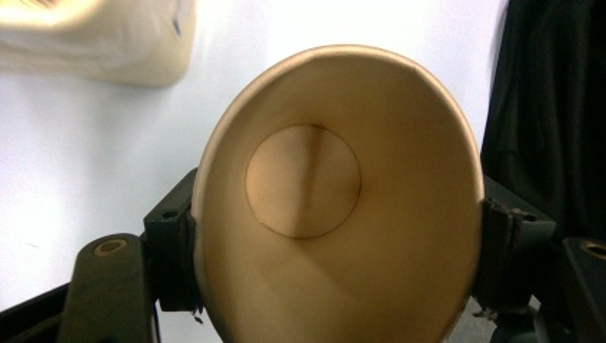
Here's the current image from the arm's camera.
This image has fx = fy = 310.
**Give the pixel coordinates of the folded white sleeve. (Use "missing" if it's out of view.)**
missing

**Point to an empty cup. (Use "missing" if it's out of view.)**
<336, 215>

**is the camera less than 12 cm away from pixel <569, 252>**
Yep.

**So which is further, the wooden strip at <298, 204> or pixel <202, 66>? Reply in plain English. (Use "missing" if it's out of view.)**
missing

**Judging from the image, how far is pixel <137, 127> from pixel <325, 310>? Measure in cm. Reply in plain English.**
The vector from pixel <137, 127> to pixel <325, 310> has a length of 23.2 cm.

